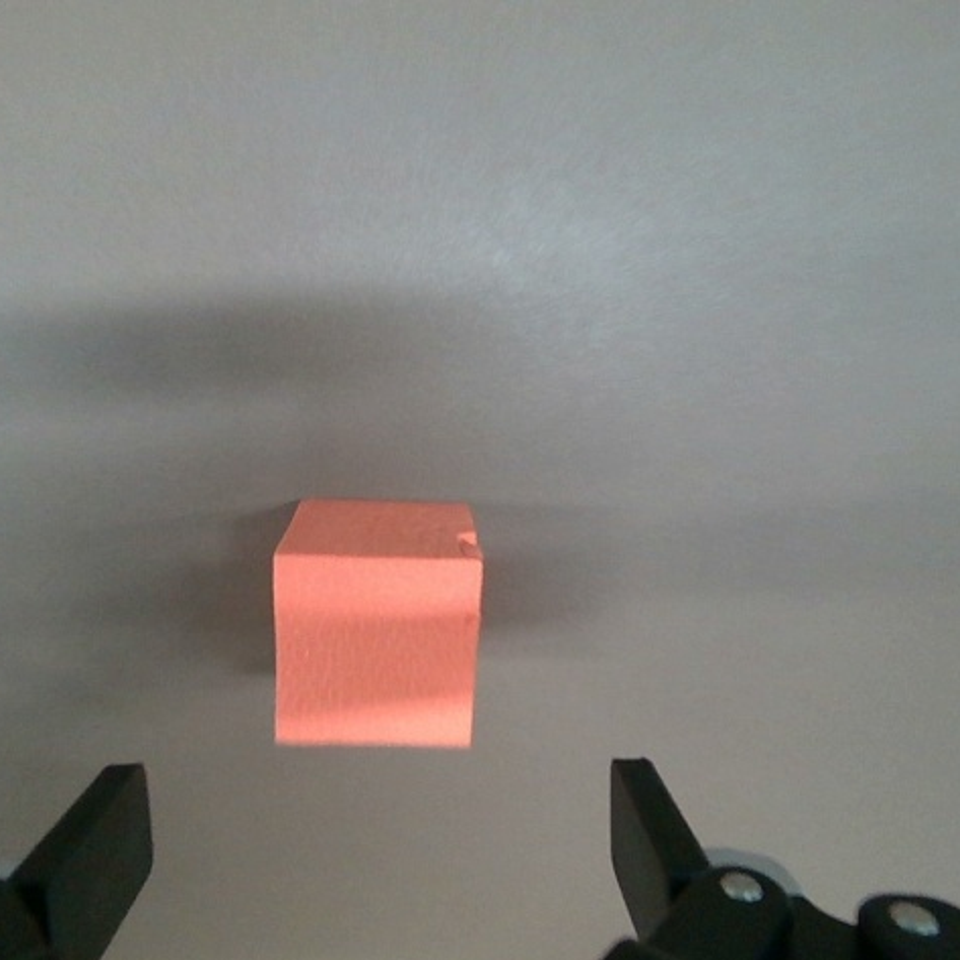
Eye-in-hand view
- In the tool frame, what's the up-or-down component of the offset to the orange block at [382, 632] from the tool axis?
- 1.1 centimeters up
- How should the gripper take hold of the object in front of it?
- Close gently on two opposite sides
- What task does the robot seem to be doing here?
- Picking up a block
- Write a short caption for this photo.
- An orange block sits on a plain grey surface in front of an open black gripper.
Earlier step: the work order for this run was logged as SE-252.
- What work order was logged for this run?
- SE-252
